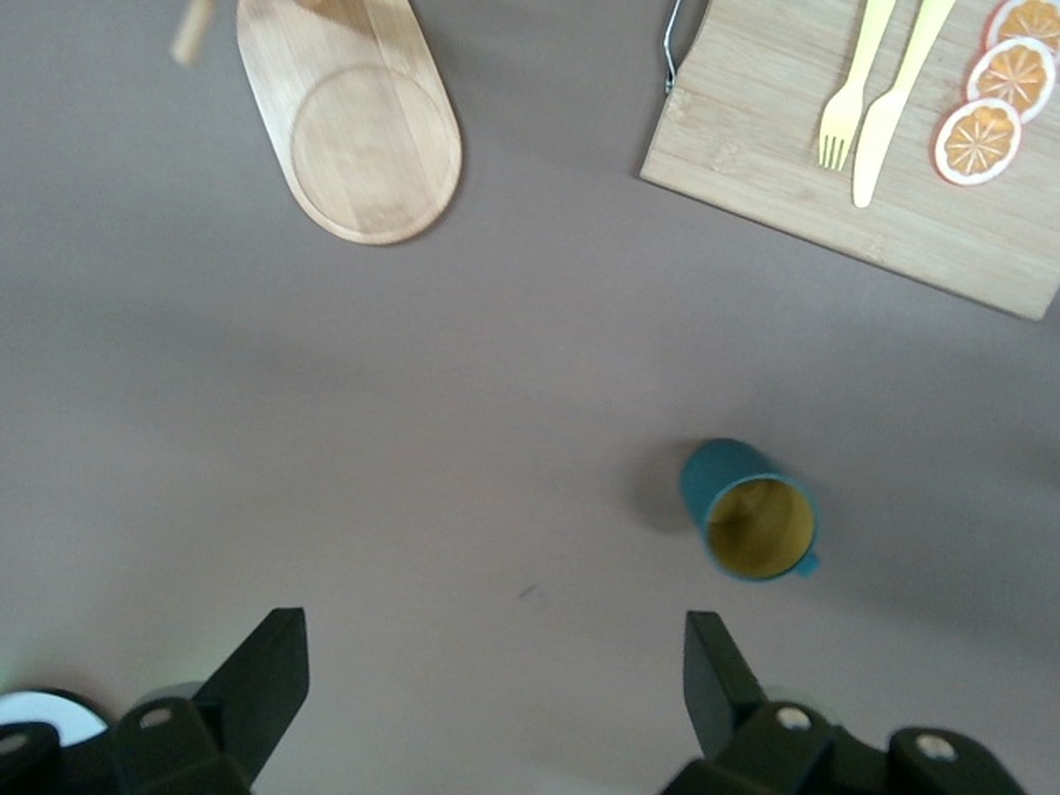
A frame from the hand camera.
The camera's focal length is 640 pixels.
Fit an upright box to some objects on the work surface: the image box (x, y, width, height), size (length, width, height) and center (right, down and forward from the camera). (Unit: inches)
1. blue mug: [681, 439, 137, 142]; [3.6, 3.2, 3.6]; [6.6, 3.2, 19.5] in

